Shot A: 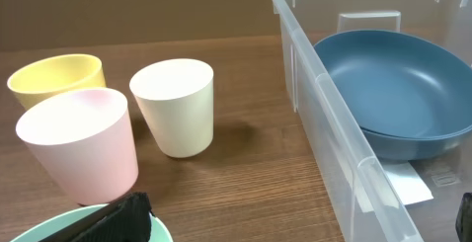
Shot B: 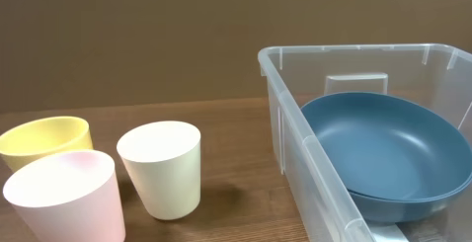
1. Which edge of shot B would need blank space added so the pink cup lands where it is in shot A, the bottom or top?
bottom
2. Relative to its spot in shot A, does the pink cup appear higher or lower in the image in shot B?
lower
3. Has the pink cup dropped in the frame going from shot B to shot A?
no
